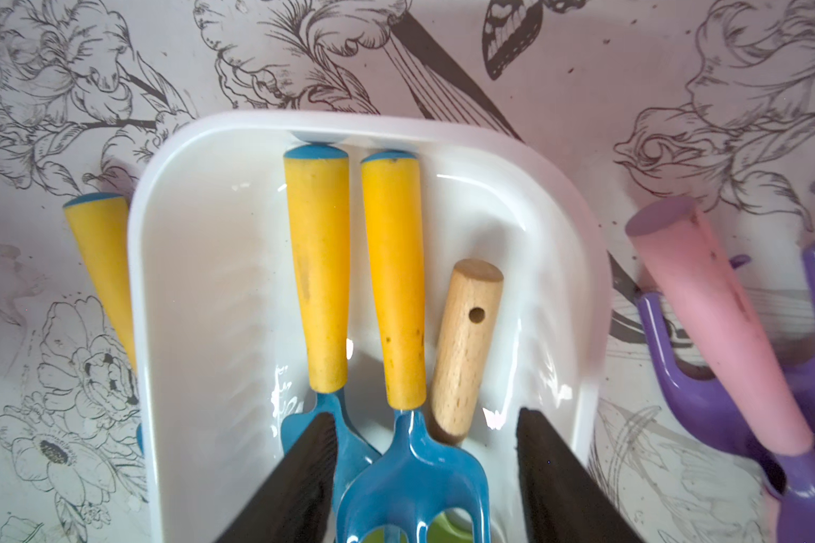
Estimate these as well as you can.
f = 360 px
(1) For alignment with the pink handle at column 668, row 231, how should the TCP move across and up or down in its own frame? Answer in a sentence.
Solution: Adjust 8.3cm to the right and 3.1cm up.
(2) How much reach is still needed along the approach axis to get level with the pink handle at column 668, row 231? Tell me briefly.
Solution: Looks like 5.0cm.
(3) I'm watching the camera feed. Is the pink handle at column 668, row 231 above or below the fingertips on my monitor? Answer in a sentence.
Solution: The pink handle at column 668, row 231 appears above the fingertips in the image.
